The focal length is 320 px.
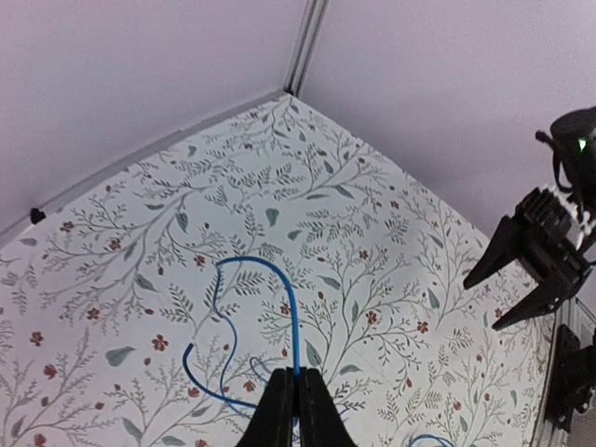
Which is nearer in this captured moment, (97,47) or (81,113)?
(97,47)

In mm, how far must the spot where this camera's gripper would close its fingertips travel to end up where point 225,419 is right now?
224

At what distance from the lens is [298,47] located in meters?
0.598

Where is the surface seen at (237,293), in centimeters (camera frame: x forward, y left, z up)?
(34.4, 6.4, -8.3)

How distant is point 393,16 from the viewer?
0.469 m

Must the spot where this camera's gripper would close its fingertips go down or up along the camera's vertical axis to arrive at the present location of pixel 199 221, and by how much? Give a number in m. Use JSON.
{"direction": "up", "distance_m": 0.049}

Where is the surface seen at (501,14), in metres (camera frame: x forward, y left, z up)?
(0.354, -0.325, 0.322)

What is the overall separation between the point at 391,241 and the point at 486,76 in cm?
32.6

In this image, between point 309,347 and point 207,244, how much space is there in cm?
17.0

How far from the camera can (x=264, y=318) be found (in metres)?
0.334

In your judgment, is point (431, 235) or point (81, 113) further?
point (431, 235)

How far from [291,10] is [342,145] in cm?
27.9

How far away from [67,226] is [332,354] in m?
0.356

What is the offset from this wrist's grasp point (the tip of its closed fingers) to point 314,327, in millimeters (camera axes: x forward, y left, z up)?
(247, -21, -69)

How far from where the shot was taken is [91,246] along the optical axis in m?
0.325

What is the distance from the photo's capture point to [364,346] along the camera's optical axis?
1.114 ft

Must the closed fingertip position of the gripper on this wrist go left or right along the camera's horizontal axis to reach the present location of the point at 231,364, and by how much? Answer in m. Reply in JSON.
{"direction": "left", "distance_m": 0.064}

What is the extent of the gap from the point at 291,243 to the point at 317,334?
122mm

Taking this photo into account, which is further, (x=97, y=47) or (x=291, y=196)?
(x=291, y=196)

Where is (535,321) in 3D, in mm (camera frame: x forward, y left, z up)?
(424, -417, -178)

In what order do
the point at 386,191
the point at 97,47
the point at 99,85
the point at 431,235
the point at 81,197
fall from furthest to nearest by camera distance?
the point at 386,191
the point at 431,235
the point at 81,197
the point at 99,85
the point at 97,47

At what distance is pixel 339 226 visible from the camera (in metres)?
0.442

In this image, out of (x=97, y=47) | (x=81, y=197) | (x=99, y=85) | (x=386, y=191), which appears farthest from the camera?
(x=386, y=191)

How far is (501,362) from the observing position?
0.362 meters

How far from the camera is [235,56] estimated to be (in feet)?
1.598

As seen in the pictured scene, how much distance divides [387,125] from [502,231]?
398 millimetres

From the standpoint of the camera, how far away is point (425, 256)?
0.449m
